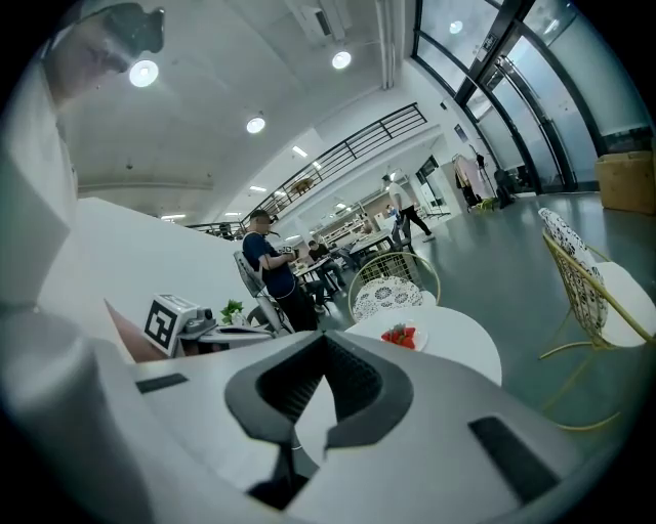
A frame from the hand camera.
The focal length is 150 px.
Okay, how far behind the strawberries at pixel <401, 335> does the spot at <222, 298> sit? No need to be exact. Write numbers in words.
Two hundred thirteen centimetres.

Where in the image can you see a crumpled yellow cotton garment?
No crumpled yellow cotton garment visible.

